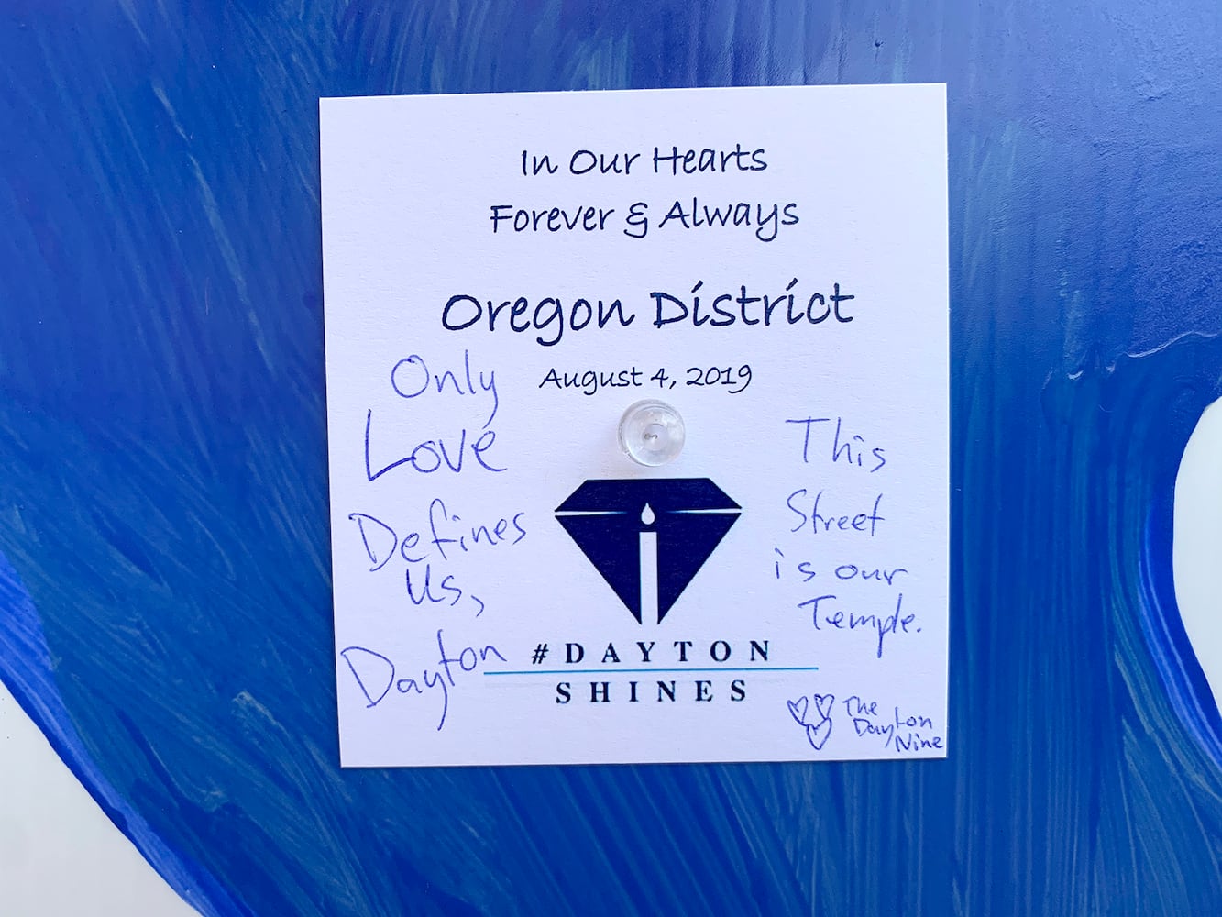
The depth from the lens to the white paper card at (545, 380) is 145 millimetres.
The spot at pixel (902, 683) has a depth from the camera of 147 millimetres.
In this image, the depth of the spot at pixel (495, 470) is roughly 146 millimetres.
